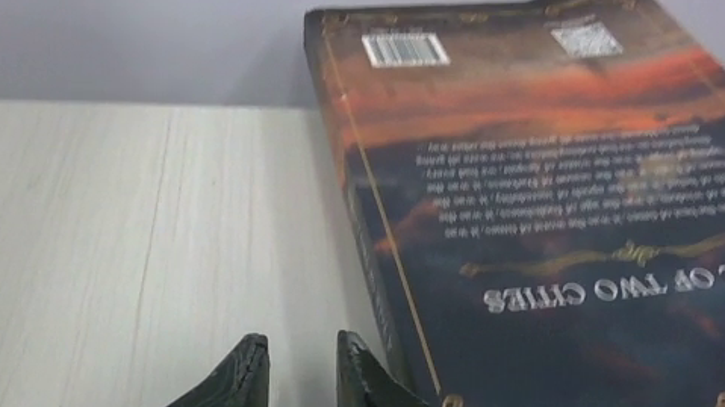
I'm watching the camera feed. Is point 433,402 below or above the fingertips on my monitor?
Below
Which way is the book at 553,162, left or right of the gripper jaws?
Right
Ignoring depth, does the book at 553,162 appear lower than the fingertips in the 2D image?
No
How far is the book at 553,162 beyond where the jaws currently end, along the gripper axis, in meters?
0.068 meters
